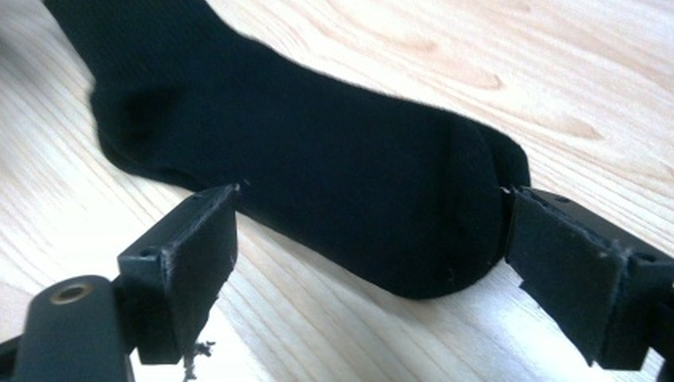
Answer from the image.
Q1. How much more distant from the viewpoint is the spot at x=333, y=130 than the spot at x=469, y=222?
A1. 4.3 centimetres

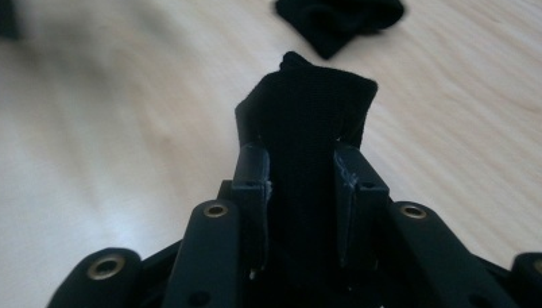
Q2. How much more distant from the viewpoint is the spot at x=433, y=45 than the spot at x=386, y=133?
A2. 4.3 centimetres

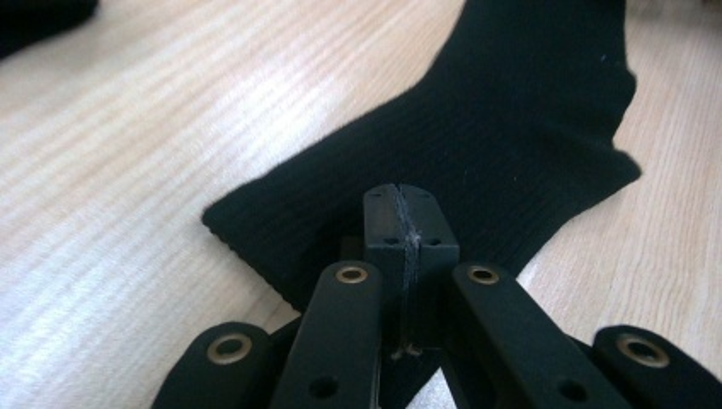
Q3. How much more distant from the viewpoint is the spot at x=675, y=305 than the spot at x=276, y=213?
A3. 2.8 centimetres

